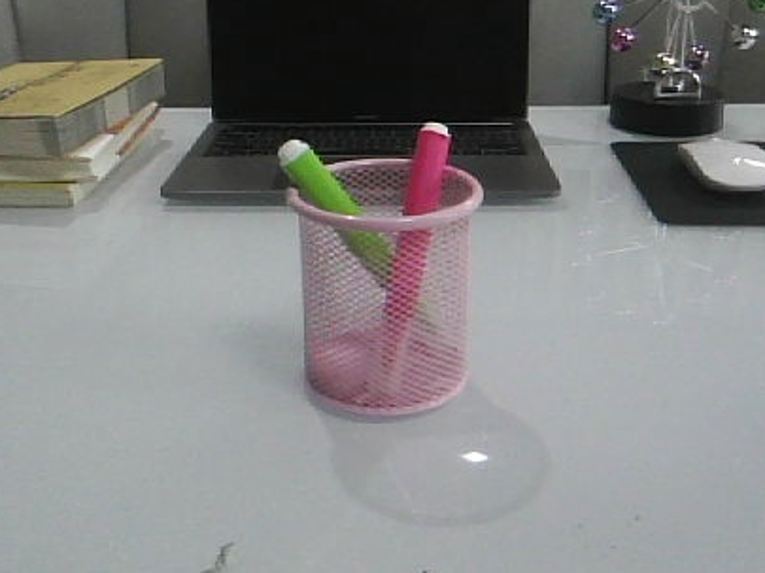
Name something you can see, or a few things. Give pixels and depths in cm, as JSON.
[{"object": "pink highlighter pen", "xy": [427, 178], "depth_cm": 44.4}, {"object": "green highlighter pen", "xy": [293, 157], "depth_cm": 42.0}, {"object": "ferris wheel desk ornament", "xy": [669, 97], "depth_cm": 88.0}, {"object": "white computer mouse", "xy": [724, 163], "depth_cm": 70.2}, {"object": "pink mesh pen holder", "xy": [386, 301], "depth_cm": 40.7}, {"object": "middle cream book", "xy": [85, 163], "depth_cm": 69.7}]
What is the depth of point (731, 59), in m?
1.08
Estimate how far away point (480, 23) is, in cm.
86.4
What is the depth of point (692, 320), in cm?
52.5
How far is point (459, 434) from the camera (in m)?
0.42
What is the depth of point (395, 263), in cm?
39.9
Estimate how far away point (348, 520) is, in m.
0.37
